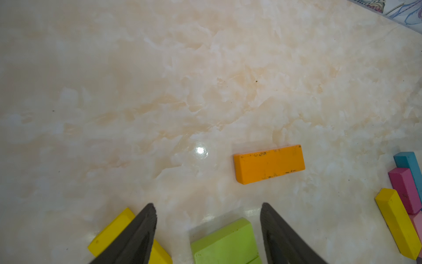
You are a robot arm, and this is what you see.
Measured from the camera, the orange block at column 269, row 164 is 16.1 centimeters away.
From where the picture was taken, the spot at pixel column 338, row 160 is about 21.6 centimeters away.
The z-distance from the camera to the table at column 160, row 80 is 15.3 centimeters.
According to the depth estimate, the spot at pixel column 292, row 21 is 23.1 centimeters from the camera.
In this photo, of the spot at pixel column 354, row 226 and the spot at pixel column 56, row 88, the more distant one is the spot at pixel column 354, row 226.
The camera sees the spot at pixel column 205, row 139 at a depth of 15.8 centimeters.
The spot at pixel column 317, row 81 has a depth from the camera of 22.7 centimeters.
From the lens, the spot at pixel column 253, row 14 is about 20.7 centimeters away.
